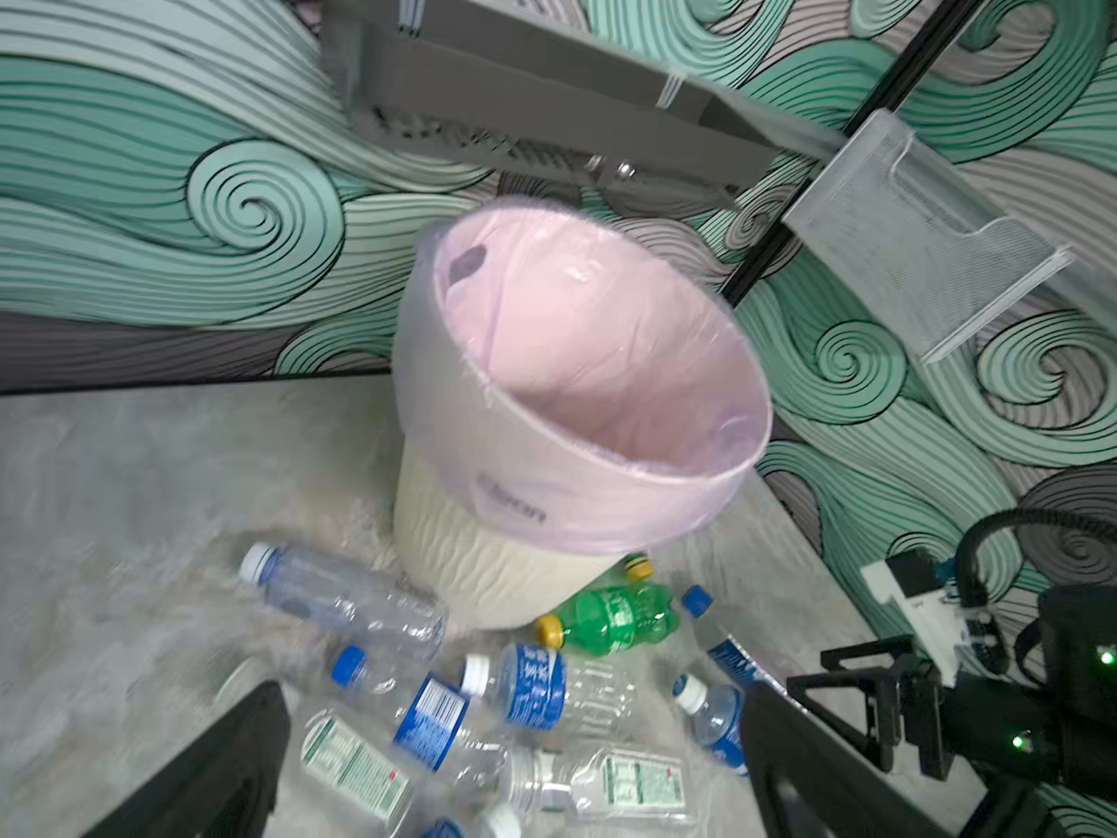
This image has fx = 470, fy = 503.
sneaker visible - no
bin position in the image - (469, 574)
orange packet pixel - not in the image
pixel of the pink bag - (577, 494)
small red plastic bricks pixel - no small red plastic bricks in view
